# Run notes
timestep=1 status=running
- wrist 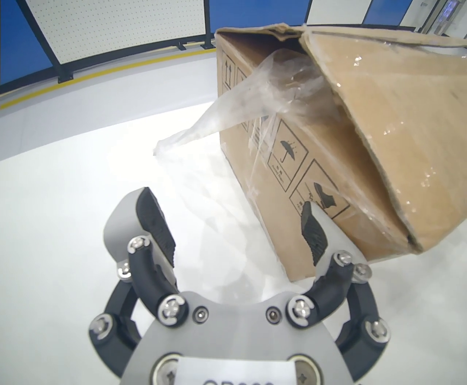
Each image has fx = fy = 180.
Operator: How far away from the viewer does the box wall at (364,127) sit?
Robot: About 8.3 centimetres
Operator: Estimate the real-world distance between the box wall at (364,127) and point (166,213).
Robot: About 23.4 centimetres
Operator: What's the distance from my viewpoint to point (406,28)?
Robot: About 298.0 centimetres
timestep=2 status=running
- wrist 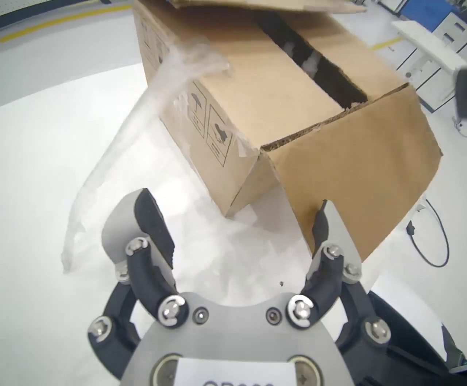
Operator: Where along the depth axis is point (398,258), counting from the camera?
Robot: About 95.8 centimetres
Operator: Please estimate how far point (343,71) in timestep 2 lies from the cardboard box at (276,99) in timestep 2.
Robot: About 14.2 centimetres
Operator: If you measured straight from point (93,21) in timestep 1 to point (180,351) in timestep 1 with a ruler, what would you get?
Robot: About 229.5 centimetres
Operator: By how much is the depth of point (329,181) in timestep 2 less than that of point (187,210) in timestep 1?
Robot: 10.2 centimetres
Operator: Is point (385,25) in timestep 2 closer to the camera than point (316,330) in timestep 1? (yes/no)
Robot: No
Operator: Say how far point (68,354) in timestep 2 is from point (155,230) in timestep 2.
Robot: About 21.2 centimetres
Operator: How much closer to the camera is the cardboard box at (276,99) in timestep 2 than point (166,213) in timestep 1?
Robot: 9.9 centimetres
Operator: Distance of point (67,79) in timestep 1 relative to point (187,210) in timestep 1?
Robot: About 223.1 centimetres
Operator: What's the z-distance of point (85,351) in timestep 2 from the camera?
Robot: About 16.7 centimetres
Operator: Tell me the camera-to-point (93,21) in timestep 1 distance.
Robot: About 130.7 centimetres
